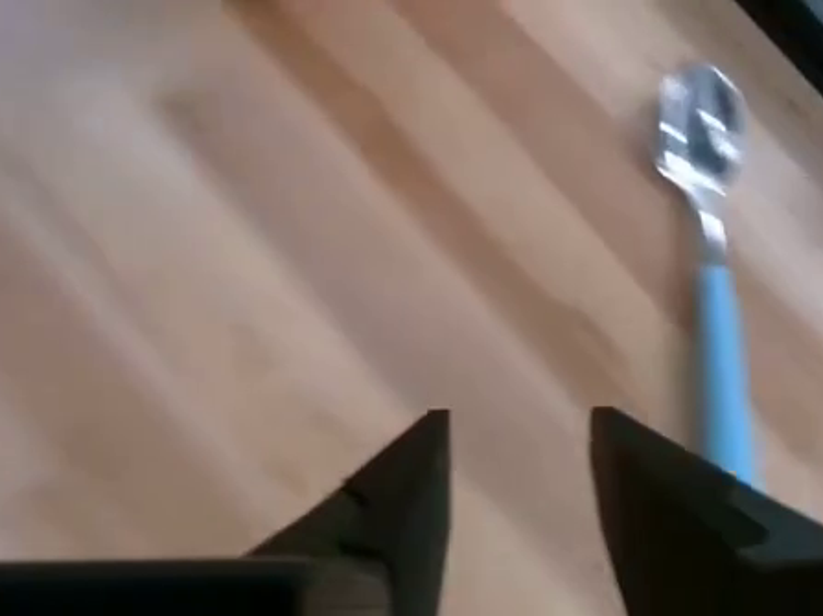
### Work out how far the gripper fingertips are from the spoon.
15.9 centimeters

